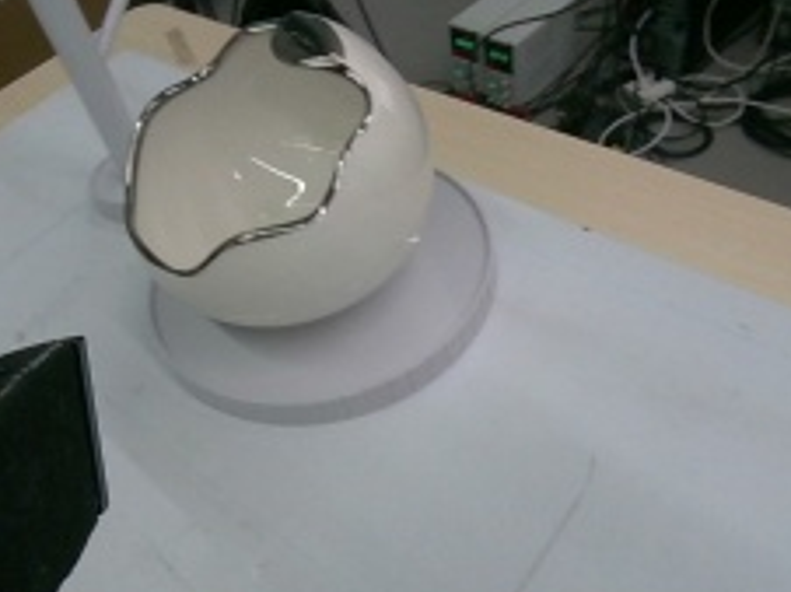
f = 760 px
1. Does the tilted bowl at x=274, y=169 fit in 56 mm of space side to side?
a) No b) Yes
a
2. Compute the depth of the tilted bowl at x=274, y=169 in camera coordinates.
a) 178 mm b) 369 mm
b
